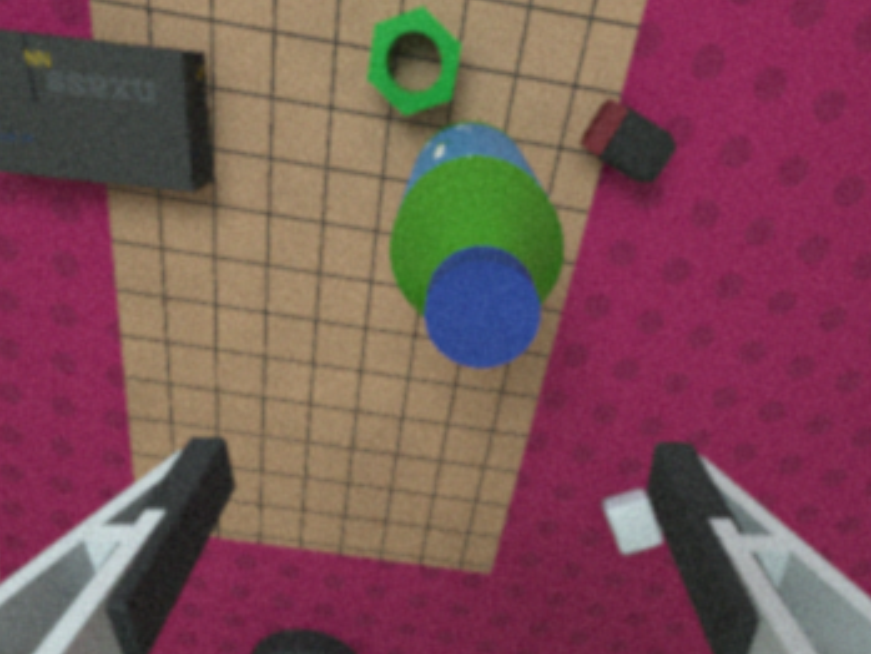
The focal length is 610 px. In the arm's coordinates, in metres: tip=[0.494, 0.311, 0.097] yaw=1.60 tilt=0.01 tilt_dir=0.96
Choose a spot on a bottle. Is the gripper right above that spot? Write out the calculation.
Bottle: at (465, 213)
Going straight down, the gripper lands at: (444, 340)
Offset right in the picture: about 0.006 m
Offset up in the picture: about 0.025 m
Picture right, in the arm's axes = (cos(yaw), sin(yaw)) = (cos(1.60), sin(1.60)) = (-0.029, 1.000)
Picture up, in the arm's axes = (-sin(yaw), cos(yaw)) = (-1.000, -0.029)
Move = offset right * picture right + offset up * picture up = 0.006 * (-0.029, 1.000) + 0.025 * (-1.000, -0.029) = (-0.025, 0.005) m
Target = tip + move = (0.494, 0.311) + (-0.025, 0.005) = (0.469, 0.316) m
Distance to move = sqrt((-0.025)^2 + 0.005^2) = 0.025 m
Lined up (within 0.02 m)? 0.025 >= 0.02, so no
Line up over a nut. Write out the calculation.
Nut: at (380, 61)
Going straight down, the gripper lands at: (444, 340)
Offset right in the picture: about -0.030 m
Offset up in the picture: about 0.063 m
Picture right, in the arm's axes = (cos(yaw), sin(yaw)) = (cos(1.60), sin(1.60)) = (-0.029, 1.000)
Picture up, in the arm's axes = (-sin(yaw), cos(yaw)) = (-1.000, -0.029)
Move = offset right * picture right + offset up * picture up = -0.030 * (-0.029, 1.000) + 0.063 * (-1.000, -0.029) = (-0.062, -0.032) m
Target = tip + move = (0.494, 0.311) + (-0.062, -0.032) = (0.432, 0.279) m
Distance to move = sqrt((-0.062)^2 + (-0.032)^2) = 0.070 m
Lined up before moving (within 0.02 m)? 0.070 >= 0.02, so no
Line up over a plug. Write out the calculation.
Plug: at (630, 141)
Going straight down, the gripper lands at: (444, 340)
Offset right in the picture: about 0.083 m
Offset up in the picture: about 0.029 m
Picture right, in the arm's axes = (cos(yaw), sin(yaw)) = (cos(1.60), sin(1.60)) = (-0.029, 1.000)
Picture up, in the arm's axes = (-sin(yaw), cos(yaw)) = (-1.000, -0.029)
Move = offset right * picture right + offset up * picture up = 0.083 * (-0.029, 1.000) + 0.029 * (-1.000, -0.029) = (-0.031, 0.082) m
Target = tip + move = (0.494, 0.311) + (-0.031, 0.082) = (0.463, 0.393) m
Distance to move = sqrt((-0.031)^2 + 0.082^2) = 0.088 m
Lined up before moving (within 0.02 m)? 0.088 >= 0.02, so no
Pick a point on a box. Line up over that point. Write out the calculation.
Box: at (76, 106)
Going straight down, the gripper lands at: (444, 340)
Offset right in the picture: about -0.166 m
Offset up in the picture: about 0.046 m
Picture right, in the arm's axes = (cos(yaw), sin(yaw)) = (cos(1.60), sin(1.60)) = (-0.029, 1.000)
Picture up, in the arm's axes = (-sin(yaw), cos(yaw)) = (-1.000, -0.029)
Move = offset right * picture right + offset up * picture up = -0.166 * (-0.029, 1.000) + 0.046 * (-1.000, -0.029) = (-0.041, -0.167) m
Target = tip + move = (0.494, 0.311) + (-0.041, -0.167) = (0.453, 0.144) m
Distance to move = sqrt((-0.041)^2 + (-0.167)^2) = 0.172 m
Lined up before moving (within 0.02 m)? 0.172 >= 0.02, so no
